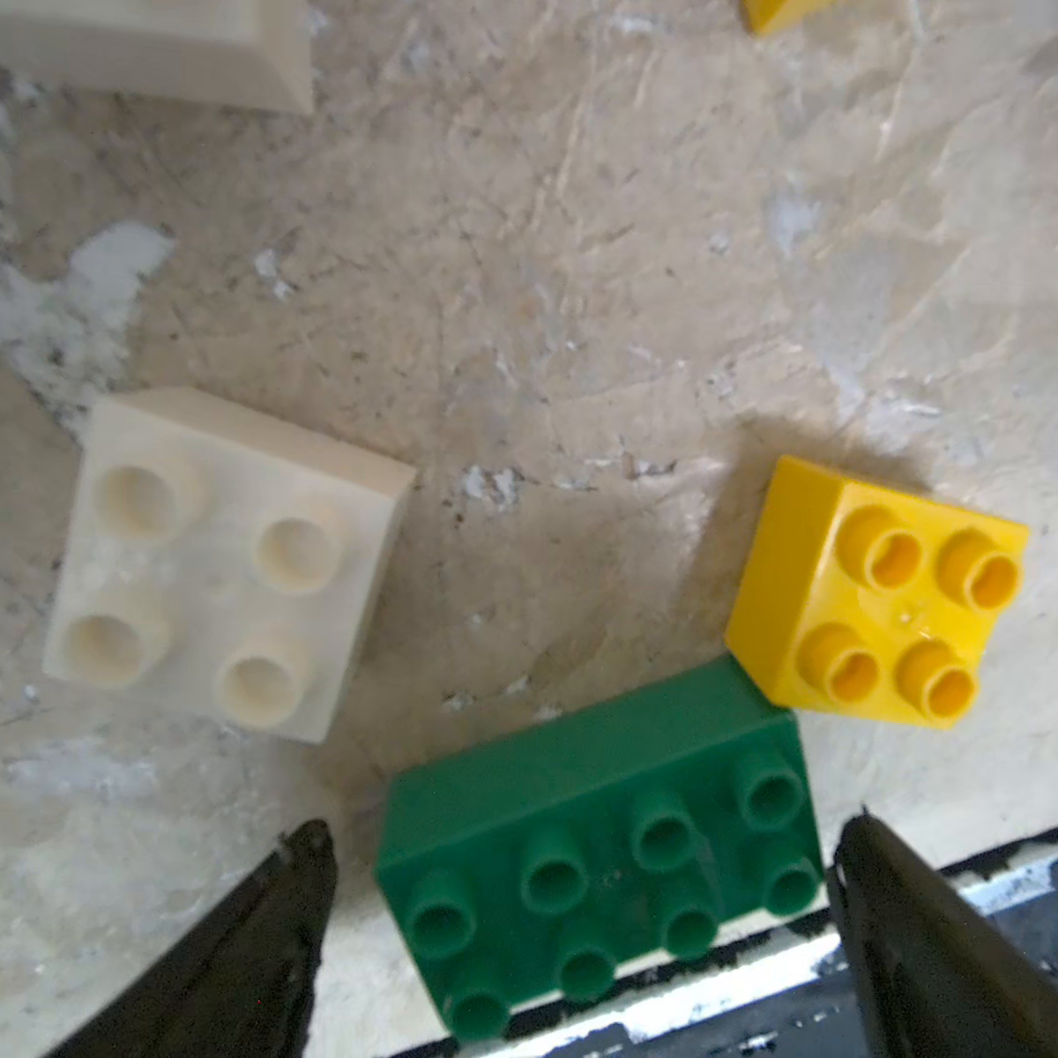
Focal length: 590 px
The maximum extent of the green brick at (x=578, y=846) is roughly 6.0 cm.
